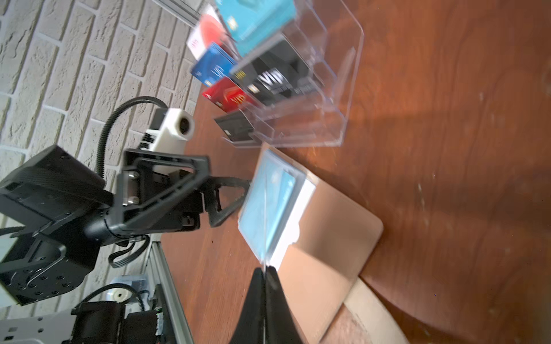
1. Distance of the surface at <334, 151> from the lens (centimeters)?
17.0 centimeters.
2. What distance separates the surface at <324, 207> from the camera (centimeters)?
16.0 centimeters.
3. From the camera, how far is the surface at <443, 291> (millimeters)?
101 millimeters.
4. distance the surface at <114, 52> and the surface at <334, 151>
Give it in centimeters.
70.6 centimeters.
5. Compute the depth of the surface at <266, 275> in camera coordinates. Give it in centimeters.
8.4 centimeters.
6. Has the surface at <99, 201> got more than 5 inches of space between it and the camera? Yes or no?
Yes.
